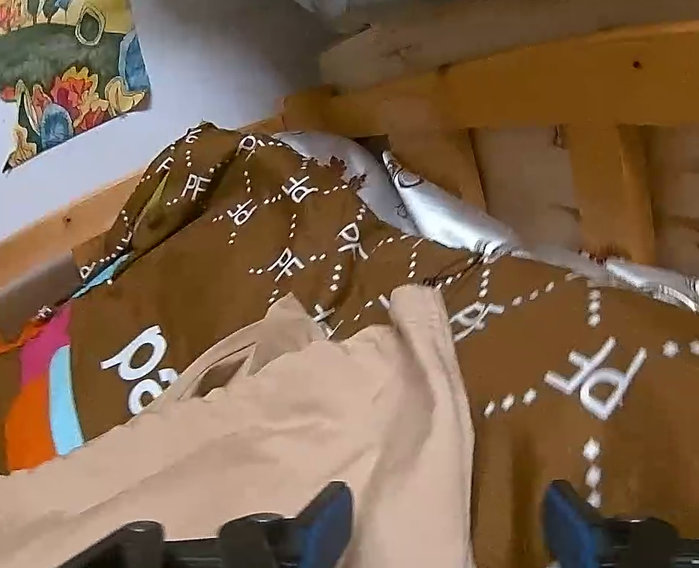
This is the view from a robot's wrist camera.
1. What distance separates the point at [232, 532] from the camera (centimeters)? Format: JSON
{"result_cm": 8.7}
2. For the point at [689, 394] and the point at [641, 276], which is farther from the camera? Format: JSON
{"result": "point at [641, 276]"}
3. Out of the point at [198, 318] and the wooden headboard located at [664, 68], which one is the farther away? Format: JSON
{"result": "point at [198, 318]"}
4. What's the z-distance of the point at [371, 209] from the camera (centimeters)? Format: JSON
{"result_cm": 46.5}
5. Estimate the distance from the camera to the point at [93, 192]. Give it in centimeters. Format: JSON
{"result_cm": 68.3}
